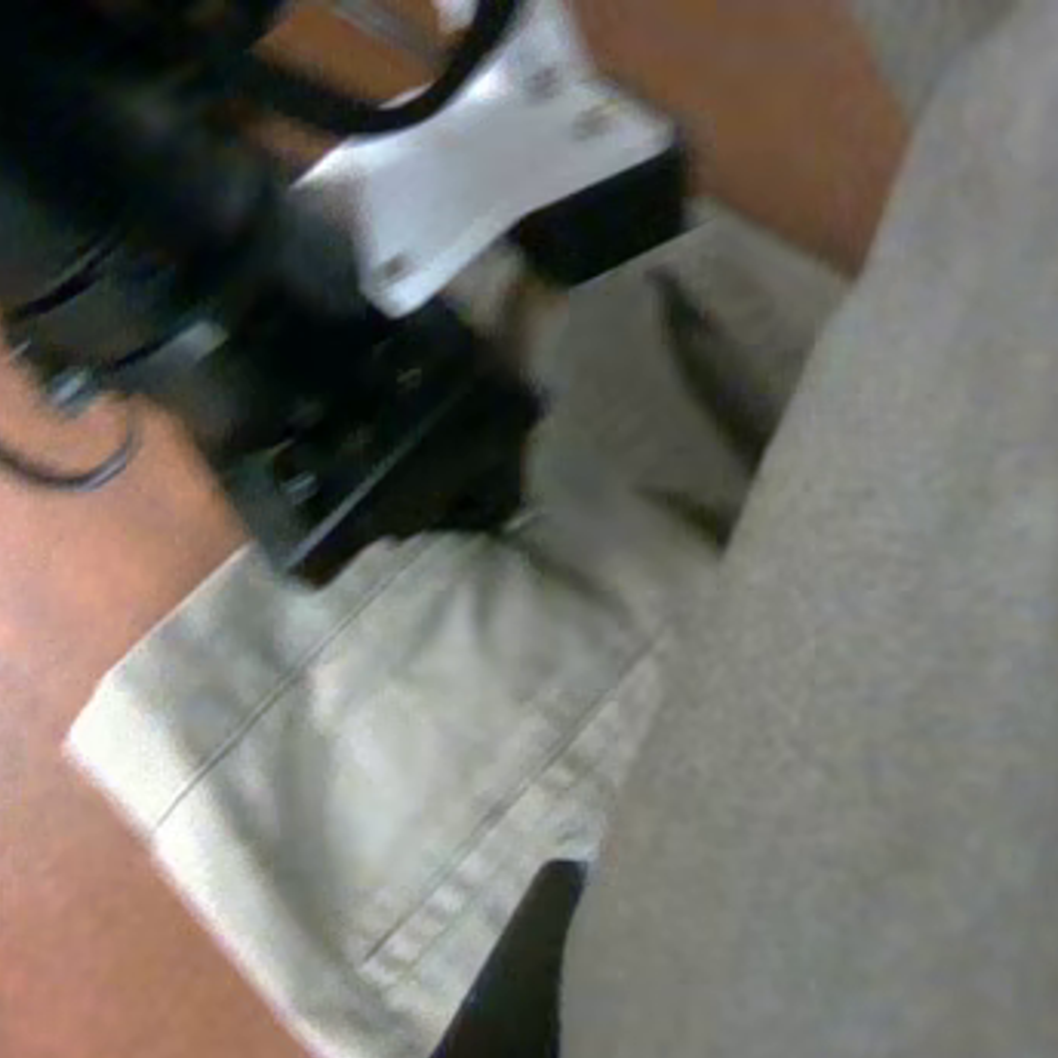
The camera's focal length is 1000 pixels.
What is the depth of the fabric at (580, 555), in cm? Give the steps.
True size ≈ 27.9 cm
Endpoints: (209, 927), (842, 294)
Size in pixels = sqrt((842 - 209)^2 + (927 - 294)^2) = 895 px
Depth = focal length * true size / size in pixels = 1000 * 27.9 / 895 = 31.2 cm
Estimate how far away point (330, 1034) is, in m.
0.284
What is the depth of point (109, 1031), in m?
0.283
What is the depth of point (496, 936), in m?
0.292
